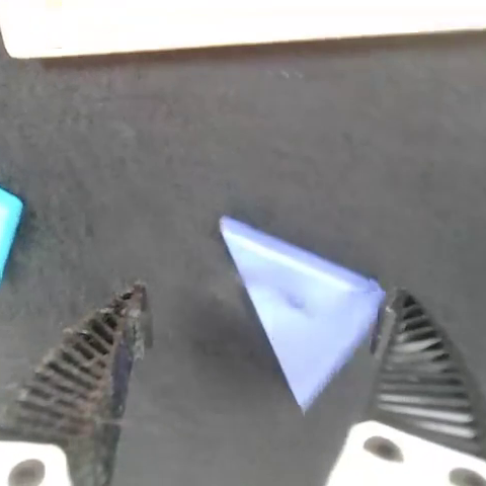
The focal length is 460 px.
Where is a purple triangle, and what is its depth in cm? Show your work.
Pixel: (306, 309)
Opposite edges: (258, 316), (355, 273)
Size in the image = √((355 - 258)² + (316 - 273)²) = 106 px
True size ≈ 3.2 cm
Distance from the camera = focal length × true size / size in the image = 460 × 3.2 / 106 = 13.9 cm
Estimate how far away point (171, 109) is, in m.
0.12
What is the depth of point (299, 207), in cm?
12.5
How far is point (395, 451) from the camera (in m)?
0.08
